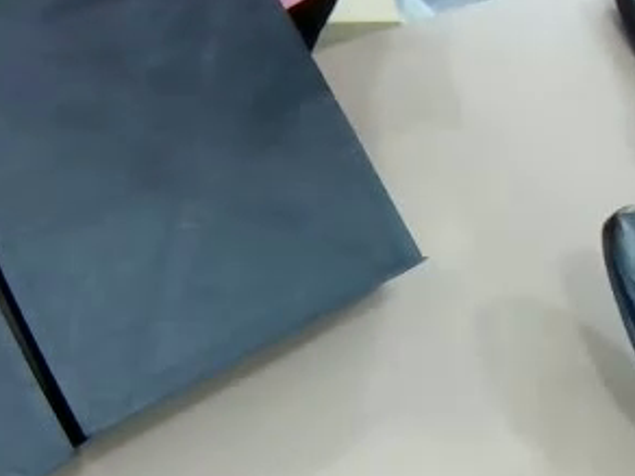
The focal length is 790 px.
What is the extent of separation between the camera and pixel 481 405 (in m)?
0.48

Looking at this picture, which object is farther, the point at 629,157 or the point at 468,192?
the point at 629,157

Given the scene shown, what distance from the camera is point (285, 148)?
1.474 ft

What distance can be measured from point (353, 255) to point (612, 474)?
8.82 inches

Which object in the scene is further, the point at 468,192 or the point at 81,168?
the point at 468,192

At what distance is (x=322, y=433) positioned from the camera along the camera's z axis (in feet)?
1.49

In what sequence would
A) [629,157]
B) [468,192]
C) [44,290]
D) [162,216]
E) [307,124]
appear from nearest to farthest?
[44,290] → [162,216] → [307,124] → [468,192] → [629,157]

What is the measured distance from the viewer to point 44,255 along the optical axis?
390 millimetres

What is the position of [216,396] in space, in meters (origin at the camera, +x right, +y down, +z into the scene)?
(-0.060, 0.092, 0.454)

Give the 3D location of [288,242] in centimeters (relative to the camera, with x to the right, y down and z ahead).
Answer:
(-1.6, 0.2, 43.3)

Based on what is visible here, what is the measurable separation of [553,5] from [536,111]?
144 millimetres

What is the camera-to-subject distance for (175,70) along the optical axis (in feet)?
1.45

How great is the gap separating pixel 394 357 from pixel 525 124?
235 millimetres

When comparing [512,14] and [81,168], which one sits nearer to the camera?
[81,168]

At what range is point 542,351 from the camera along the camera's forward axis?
1.666 ft

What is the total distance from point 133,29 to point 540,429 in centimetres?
34.9

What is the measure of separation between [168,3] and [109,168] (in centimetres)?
11.1

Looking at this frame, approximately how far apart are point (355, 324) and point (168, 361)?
5.61 inches

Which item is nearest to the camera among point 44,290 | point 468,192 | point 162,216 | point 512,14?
point 44,290

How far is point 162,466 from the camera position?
0.43 metres

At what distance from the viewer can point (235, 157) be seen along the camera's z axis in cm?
43.8

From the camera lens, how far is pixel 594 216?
1.881 ft

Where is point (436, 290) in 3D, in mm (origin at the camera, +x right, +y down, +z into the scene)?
(78, 34, 517)
